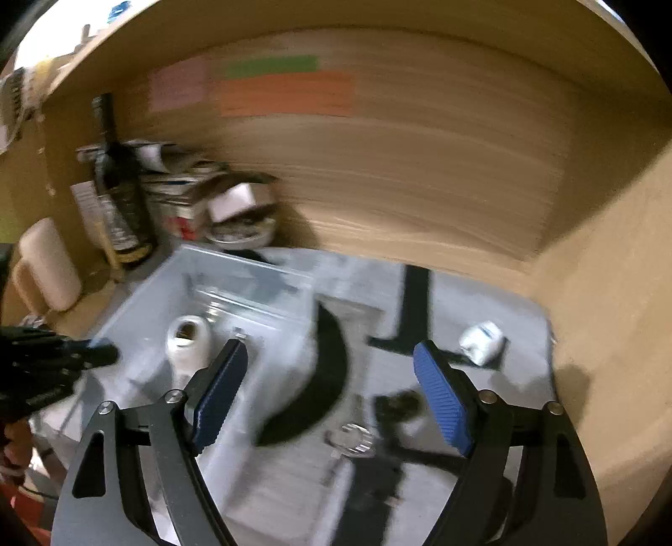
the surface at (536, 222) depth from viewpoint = 29 centimetres
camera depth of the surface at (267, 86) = 28 centimetres
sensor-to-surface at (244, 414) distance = 20 centimetres
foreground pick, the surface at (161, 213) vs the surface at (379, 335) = The surface at (379, 335)
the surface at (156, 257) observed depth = 32 centimetres
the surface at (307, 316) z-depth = 29 centimetres
